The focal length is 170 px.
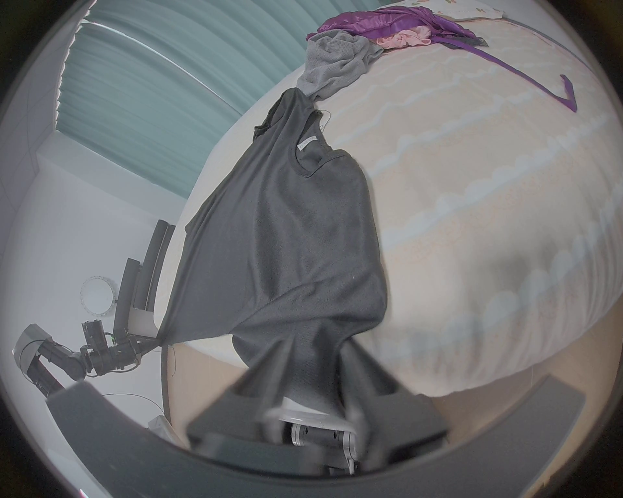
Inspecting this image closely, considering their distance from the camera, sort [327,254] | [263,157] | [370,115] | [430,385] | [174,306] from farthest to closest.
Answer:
[174,306]
[263,157]
[370,115]
[327,254]
[430,385]

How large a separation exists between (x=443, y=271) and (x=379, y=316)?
5.3 cm

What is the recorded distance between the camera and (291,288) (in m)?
0.163

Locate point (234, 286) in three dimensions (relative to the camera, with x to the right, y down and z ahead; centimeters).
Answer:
(-12.1, 5.9, 24.5)

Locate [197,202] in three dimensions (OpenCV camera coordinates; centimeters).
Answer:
(-50.2, -20.5, 63.3)

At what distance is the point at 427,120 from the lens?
0.420 ft

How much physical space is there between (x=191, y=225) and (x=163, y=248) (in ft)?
6.272

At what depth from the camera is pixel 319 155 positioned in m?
0.203

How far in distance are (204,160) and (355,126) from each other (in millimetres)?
2146

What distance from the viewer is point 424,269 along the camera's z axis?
10.0 cm

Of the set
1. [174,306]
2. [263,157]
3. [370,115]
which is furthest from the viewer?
[174,306]

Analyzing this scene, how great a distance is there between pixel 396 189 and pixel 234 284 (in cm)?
25.2

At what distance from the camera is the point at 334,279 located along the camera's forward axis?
13.6 centimetres

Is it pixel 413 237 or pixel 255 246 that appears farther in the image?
pixel 255 246

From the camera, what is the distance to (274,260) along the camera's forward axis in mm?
189

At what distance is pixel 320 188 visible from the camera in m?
0.187

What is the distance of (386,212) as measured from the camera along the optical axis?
0.428 ft

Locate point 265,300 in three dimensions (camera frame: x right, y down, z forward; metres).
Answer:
(-0.050, 0.056, 0.174)

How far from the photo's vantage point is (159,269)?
1614mm

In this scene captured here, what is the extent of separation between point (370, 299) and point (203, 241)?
1.371 feet

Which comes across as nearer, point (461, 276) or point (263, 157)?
point (461, 276)

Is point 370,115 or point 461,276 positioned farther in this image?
point 370,115

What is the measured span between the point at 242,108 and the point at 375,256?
5.865 feet
